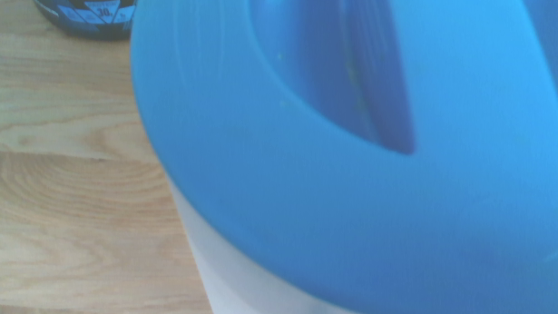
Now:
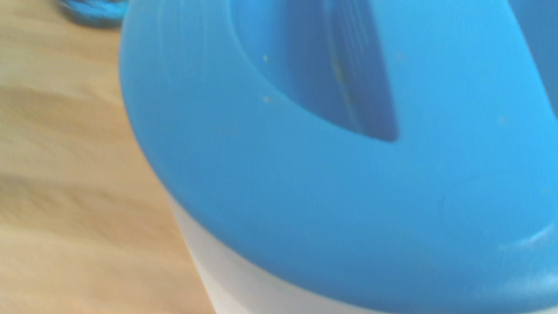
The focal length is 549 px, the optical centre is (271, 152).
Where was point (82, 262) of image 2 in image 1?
out of view
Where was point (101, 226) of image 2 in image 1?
out of view
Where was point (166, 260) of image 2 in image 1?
out of view
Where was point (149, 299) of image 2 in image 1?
out of view
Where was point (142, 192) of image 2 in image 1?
out of view
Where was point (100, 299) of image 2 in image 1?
out of view
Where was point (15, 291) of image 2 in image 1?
out of view
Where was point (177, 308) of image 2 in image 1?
out of view
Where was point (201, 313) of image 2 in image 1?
out of view
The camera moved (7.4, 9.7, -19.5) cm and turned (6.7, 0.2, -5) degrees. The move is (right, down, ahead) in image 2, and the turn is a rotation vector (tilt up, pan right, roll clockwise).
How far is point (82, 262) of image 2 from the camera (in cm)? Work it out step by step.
In image 1: out of view, so can't triangulate
Estimated depth ≈ 44.6 cm
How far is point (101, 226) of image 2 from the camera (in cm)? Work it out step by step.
In image 1: out of view, so can't triangulate
Estimated depth ≈ 46.7 cm
